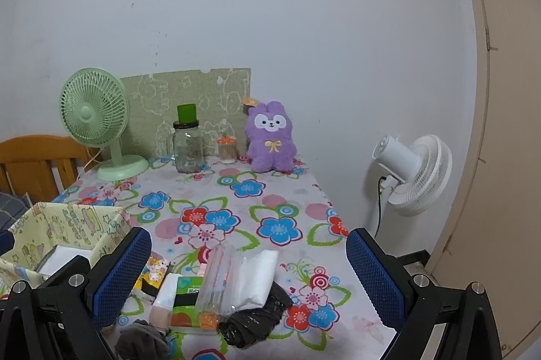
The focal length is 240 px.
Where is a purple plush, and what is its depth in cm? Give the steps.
Pixel: (271, 138)
Edges: (249, 140), (292, 135)
Size in pixels = √((292 - 249)² + (140 - 135)²) = 43 px
True size ≈ 12.3 cm
Depth = focal length × true size / size in pixels = 240 × 12.3 / 43 = 68.7 cm
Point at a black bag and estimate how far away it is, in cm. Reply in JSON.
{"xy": [254, 317], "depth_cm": 20.8}
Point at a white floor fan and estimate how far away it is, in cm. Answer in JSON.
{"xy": [414, 172], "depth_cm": 60.8}
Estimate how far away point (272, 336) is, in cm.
21.4
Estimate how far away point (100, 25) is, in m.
0.592
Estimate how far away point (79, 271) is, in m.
0.109
